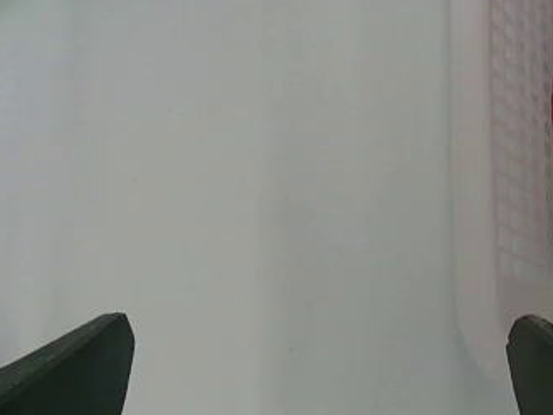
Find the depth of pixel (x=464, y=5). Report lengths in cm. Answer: 26.0 centimeters.
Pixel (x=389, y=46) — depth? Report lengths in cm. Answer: 39.0 centimeters.
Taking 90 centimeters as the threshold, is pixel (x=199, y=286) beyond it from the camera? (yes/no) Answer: No.
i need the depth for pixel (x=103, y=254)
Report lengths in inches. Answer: 18.2 inches.
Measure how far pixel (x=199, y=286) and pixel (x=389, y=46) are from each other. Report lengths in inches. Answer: 7.3 inches.
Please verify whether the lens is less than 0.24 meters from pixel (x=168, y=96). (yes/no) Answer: No.
